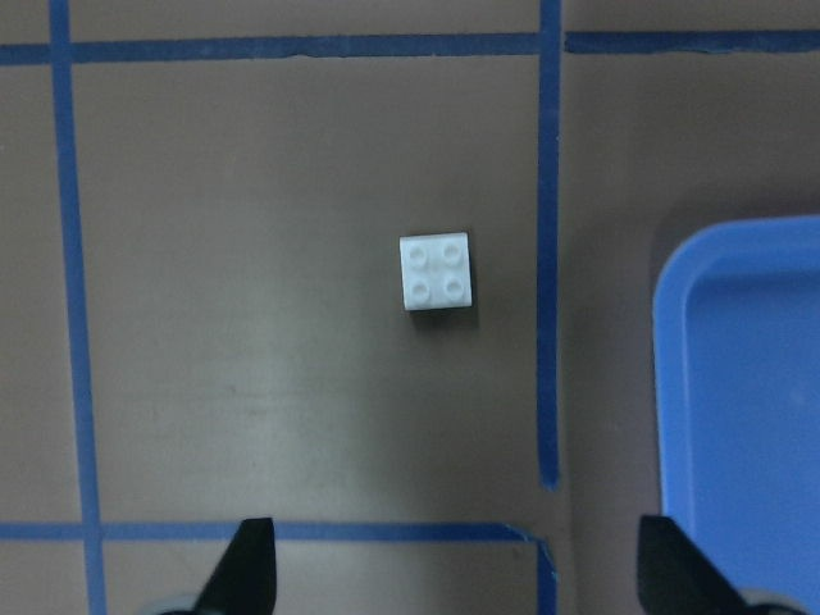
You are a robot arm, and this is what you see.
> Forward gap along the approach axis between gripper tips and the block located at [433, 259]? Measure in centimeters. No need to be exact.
About 13 centimeters.
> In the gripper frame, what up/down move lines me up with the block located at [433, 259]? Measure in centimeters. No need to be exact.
Up: 7 centimeters.
